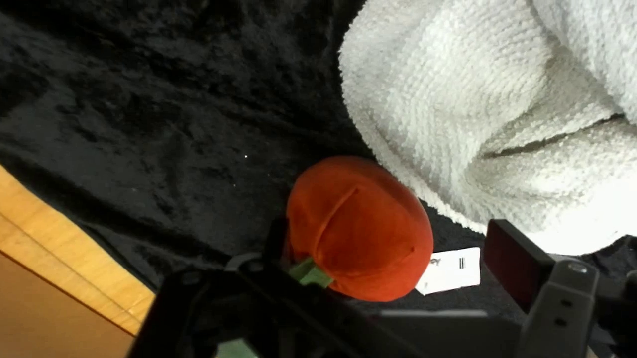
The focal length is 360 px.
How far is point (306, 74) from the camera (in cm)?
19.8
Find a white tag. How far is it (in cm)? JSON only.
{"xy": [452, 272], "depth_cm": 25.9}
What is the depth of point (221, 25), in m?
0.19
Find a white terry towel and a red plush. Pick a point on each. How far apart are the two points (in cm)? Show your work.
White terry towel: pixel (489, 83), depth ≈ 16.8 cm
Red plush: pixel (357, 215), depth ≈ 17.2 cm
Difference across the image ≈ 8.6 cm
Depth difference = 17.2 - 16.8 = 0.4 cm
Straight-line distance = √(difference across the image² + depth difference²) = √(8.6² + 0.4²) = 8.6 cm
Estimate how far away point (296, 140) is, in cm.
21.4
